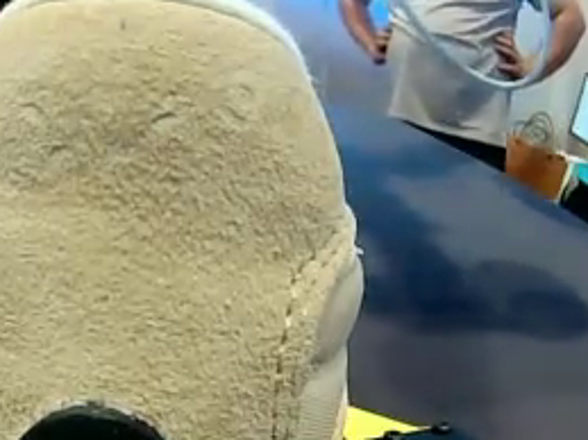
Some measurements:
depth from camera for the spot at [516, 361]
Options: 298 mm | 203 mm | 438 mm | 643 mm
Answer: 203 mm
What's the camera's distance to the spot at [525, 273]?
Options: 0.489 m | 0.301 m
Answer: 0.301 m
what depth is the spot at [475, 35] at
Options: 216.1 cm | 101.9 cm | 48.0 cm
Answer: 101.9 cm
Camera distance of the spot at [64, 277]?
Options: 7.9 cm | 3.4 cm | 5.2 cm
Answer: 5.2 cm
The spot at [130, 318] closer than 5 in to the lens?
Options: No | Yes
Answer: Yes
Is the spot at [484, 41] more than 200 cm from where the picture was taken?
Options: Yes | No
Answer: No
